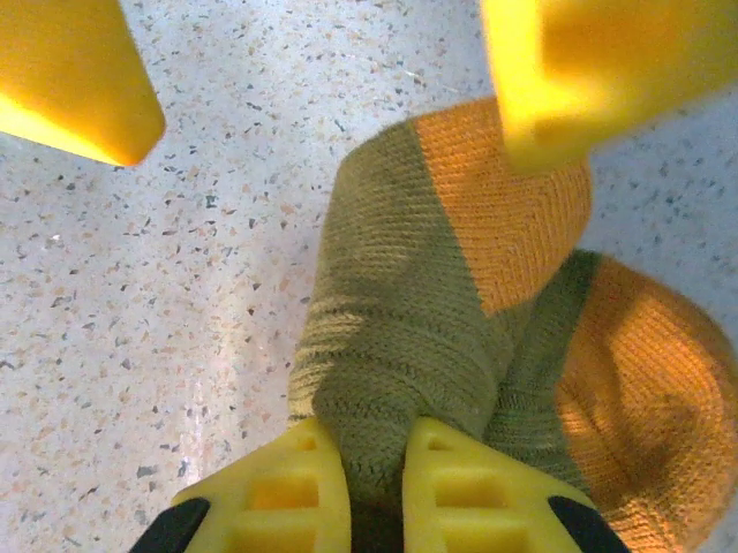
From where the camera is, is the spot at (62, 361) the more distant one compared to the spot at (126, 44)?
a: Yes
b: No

a

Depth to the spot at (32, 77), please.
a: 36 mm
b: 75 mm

b

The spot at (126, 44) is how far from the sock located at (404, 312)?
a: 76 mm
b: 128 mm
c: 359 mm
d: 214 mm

a

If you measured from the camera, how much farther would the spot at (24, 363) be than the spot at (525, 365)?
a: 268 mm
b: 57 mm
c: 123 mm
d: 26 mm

d

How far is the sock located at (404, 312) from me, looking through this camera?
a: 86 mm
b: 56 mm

a

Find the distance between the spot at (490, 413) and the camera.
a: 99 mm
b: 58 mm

a

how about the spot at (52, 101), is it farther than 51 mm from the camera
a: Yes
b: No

a

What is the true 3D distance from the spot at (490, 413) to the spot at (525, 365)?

19 mm

